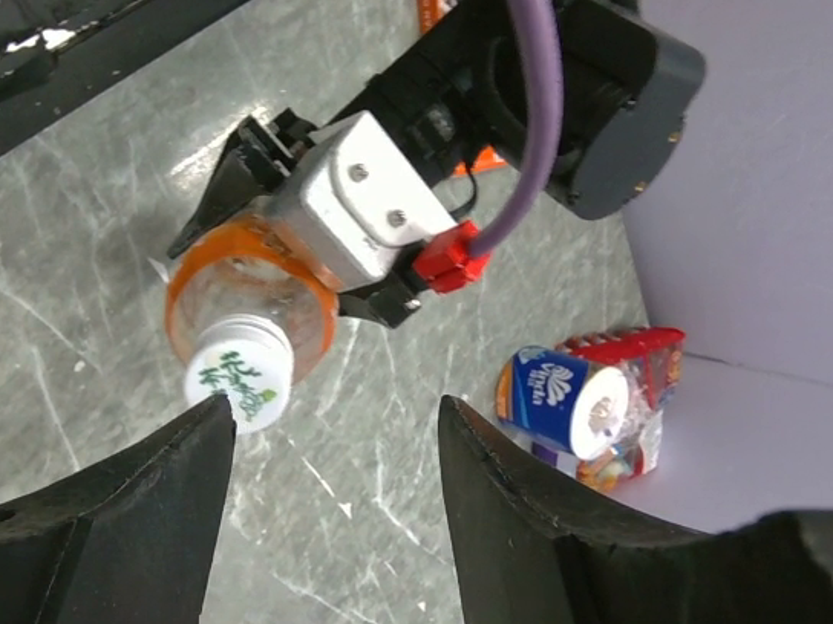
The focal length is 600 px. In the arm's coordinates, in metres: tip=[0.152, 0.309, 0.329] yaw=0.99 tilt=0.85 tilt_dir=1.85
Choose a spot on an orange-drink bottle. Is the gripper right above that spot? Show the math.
Orange-drink bottle: pixel (254, 297)
Going straight down, the gripper lands at: (280, 381)
Error right in the image ≈ 0.007 m (measured in the arm's xy plane; from this camera angle, the point appears left of the landing spot)
Error up in the image ≈ 0.018 m
Image right, in the arm's axes = (cos(yaw), sin(yaw)) = (cos(0.99), sin(0.99)) = (0.549, 0.836)
Image up, in the arm's axes = (-sin(yaw), cos(yaw)) = (-0.836, 0.549)
Move = error right · image right + error up · image up = 0.007 · (0.549, 0.836) + 0.018 · (-0.836, 0.549) = (-0.011, 0.016) m
New position = tip + move = (0.152, 0.309) + (-0.011, 0.016) = (0.141, 0.325) m
Length of the move = √((-0.011)² + 0.016²) = 0.019 m
Lined up (within 0.02 m)? 0.019 < 0.02, so yes
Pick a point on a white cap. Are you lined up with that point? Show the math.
White cap: pixel (236, 378)
Going straight down, the gripper lands at: (280, 381)
Error right in the image ≈ -0.011 m
Error up in the image ≈ 0.001 m
Image right, in the arm's axes = (cos(yaw), sin(yaw)) = (cos(0.99), sin(0.99)) = (0.549, 0.836)
Image up, in the arm's axes = (-sin(yaw), cos(yaw)) = (-0.836, 0.549)
Move = error right · image right + error up · image up = -0.011 · (0.549, 0.836) + 0.001 · (-0.836, 0.549) = (-0.007, -0.009) m
New position = tip + move = (0.152, 0.309) + (-0.007, -0.009) = (0.145, 0.300) m
Length of the move = √((-0.007)² + (-0.009)²) = 0.011 m
Lined up (within 0.02 m)? 0.011 < 0.02, so yes
